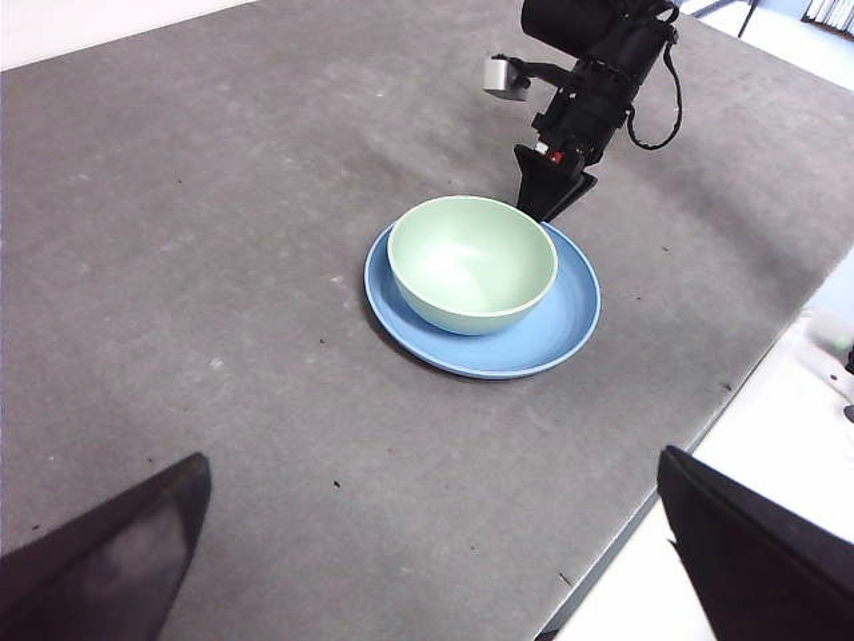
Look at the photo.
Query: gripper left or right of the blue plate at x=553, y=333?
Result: left
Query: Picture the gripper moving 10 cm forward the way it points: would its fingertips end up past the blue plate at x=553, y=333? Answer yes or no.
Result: no
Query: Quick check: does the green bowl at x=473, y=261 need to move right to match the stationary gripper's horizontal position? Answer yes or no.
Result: no
